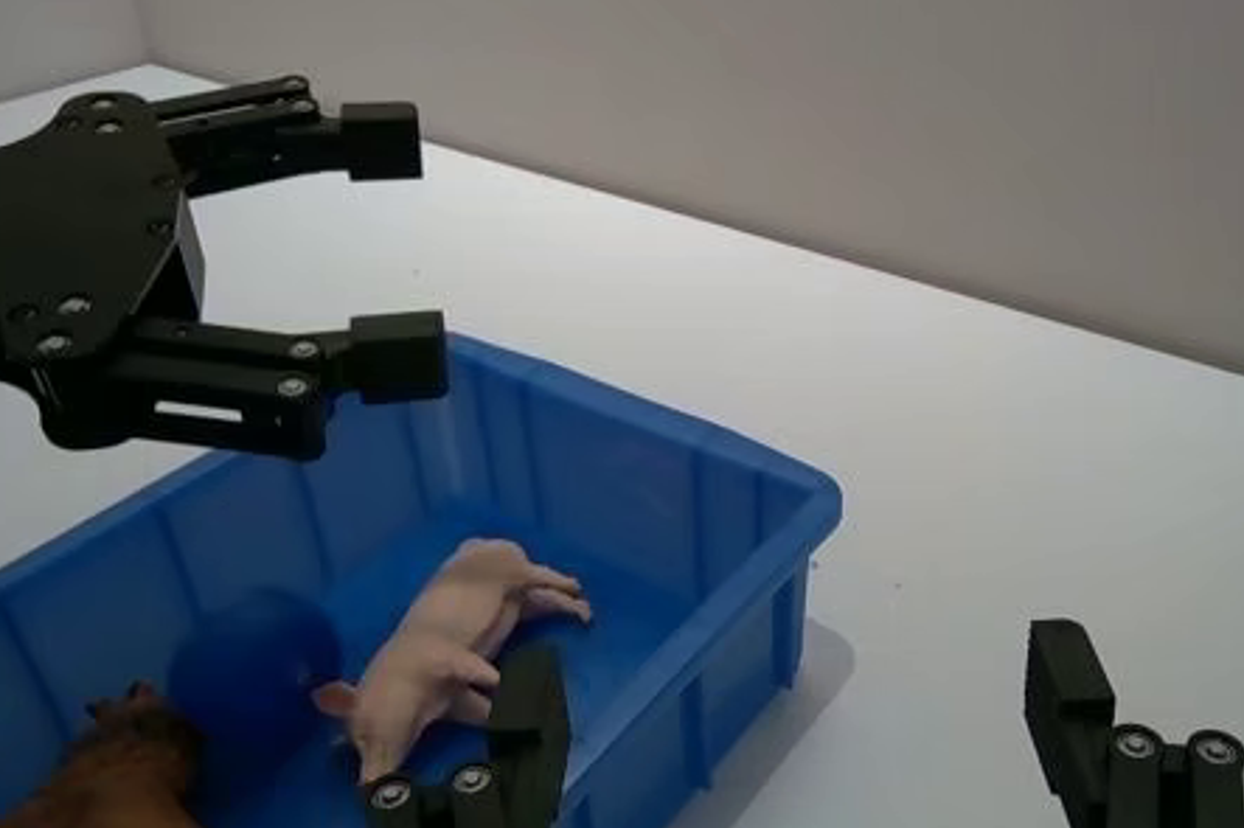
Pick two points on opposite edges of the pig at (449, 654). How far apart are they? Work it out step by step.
True size ≈ 8.3 cm
Edges: (355, 747), (540, 567)
Size in pixels = √((540 − 355)² + (747 − 567)²) = 258 px
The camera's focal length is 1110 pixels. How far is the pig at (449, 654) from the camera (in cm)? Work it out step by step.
Distance from the camera = focal length × true size ÷ size in pixels = 1110 × 8.3 ÷ 258 = 35.7 cm
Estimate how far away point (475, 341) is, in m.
0.40
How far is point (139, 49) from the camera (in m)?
0.91
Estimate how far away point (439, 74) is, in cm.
73.9
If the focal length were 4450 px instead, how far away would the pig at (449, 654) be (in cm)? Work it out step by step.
Distance from the camera = focal length × true size ÷ size in pixels = 4450 × 8.3 ÷ 258 = 143.2 cm
